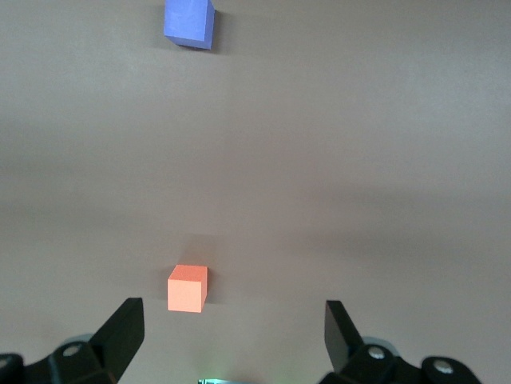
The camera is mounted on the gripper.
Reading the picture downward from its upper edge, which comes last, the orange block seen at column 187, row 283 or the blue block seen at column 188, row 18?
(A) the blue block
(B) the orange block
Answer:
(B) the orange block
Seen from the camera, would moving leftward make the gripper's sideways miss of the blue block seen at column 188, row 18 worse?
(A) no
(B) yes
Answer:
(A) no
